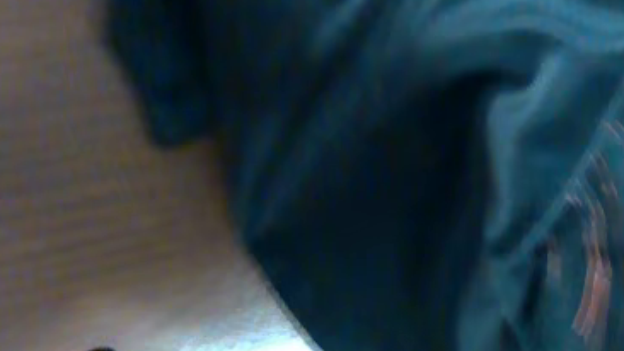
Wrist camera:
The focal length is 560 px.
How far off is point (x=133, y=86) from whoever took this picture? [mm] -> 128 millimetres
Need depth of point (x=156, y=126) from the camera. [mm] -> 129 millimetres
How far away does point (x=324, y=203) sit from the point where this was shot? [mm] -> 137 millimetres
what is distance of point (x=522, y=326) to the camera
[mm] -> 145 millimetres
